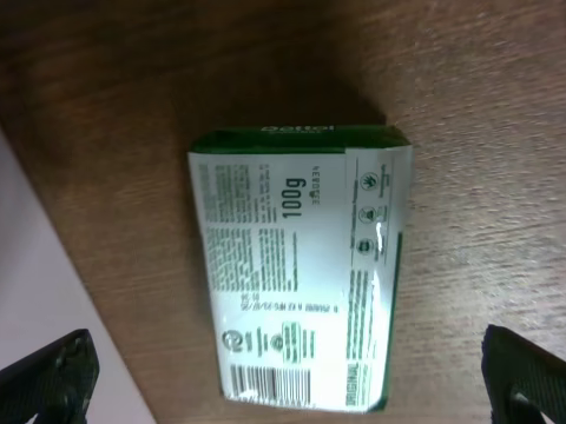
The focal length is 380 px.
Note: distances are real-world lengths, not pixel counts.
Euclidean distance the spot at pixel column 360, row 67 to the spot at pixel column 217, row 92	4.3 centimeters.
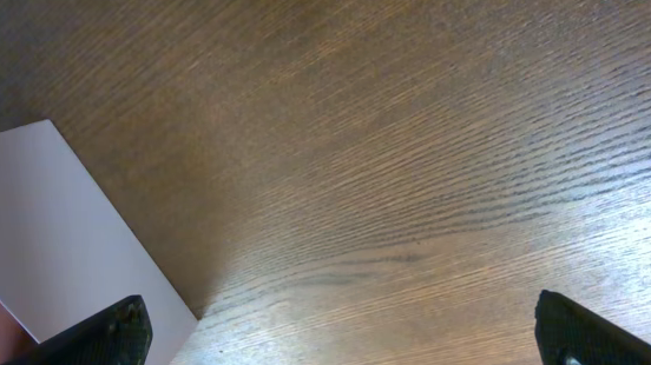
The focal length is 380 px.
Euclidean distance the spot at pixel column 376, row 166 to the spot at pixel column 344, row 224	4.5 centimeters.
